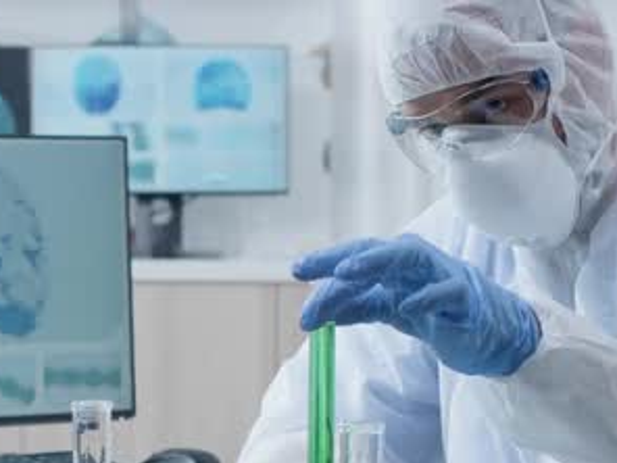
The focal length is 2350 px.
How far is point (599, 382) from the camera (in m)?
1.83
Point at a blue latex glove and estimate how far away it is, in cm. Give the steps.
Pixel: (422, 303)
Edges: (301, 261), (538, 340)
Apparent size = sqrt((538 - 301)**2 + (340 - 261)**2) = 250 px
Physical size ~ 19.0 cm
Depth = focal length * physical size / apparent size = 2350 * 19.0 / 250 = 178.6 cm
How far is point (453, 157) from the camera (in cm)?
203.9
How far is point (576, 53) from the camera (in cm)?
202.4
